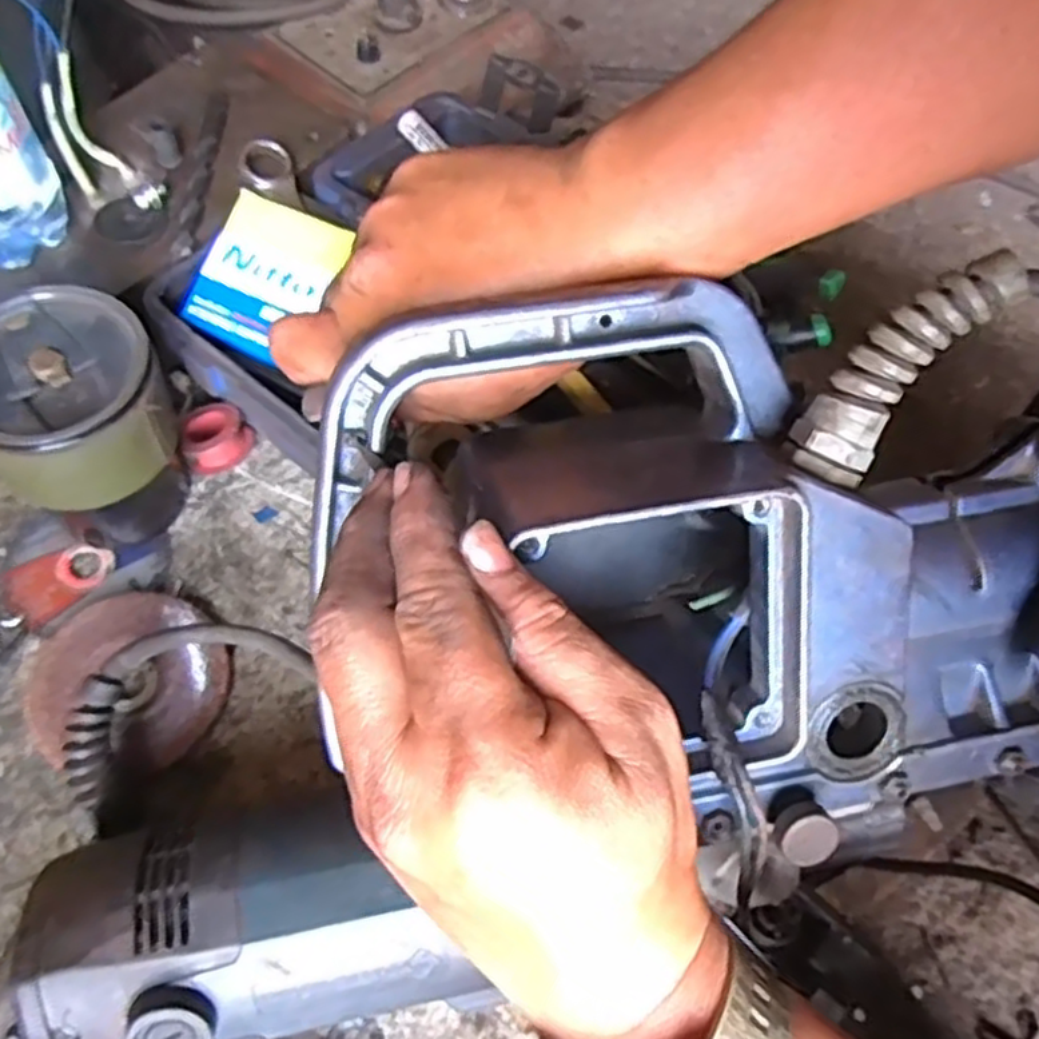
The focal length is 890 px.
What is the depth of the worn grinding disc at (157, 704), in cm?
43.1
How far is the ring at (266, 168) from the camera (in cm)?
49.8
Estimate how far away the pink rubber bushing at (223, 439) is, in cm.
49.9
